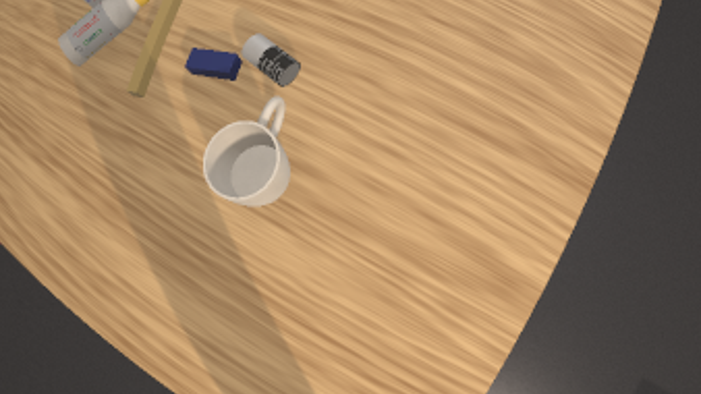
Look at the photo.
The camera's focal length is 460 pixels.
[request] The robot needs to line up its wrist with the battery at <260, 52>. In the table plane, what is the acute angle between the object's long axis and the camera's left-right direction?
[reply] 42°.
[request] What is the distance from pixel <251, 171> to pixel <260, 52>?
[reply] 5.0 inches.
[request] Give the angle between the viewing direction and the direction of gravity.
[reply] 12°.
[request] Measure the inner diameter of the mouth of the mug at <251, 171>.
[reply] 2.8 inches.
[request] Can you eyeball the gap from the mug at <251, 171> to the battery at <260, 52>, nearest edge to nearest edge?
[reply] 1.1 inches.
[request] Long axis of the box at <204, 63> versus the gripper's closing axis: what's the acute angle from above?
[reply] 15°.
